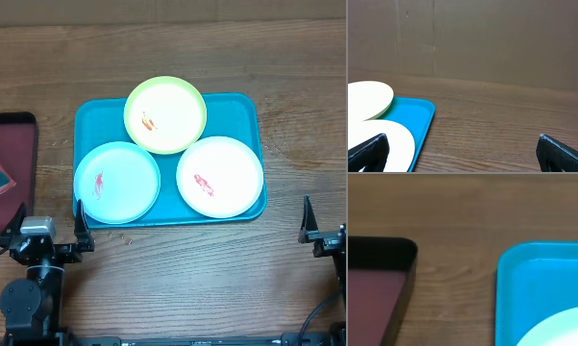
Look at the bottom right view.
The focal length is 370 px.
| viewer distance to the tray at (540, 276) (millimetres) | 389 |
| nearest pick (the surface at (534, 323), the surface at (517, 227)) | surface at (534, 323) |
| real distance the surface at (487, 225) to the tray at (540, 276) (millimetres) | 126 |
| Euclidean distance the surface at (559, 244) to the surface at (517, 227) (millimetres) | 80 |
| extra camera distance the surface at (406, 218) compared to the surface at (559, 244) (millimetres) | 95 |
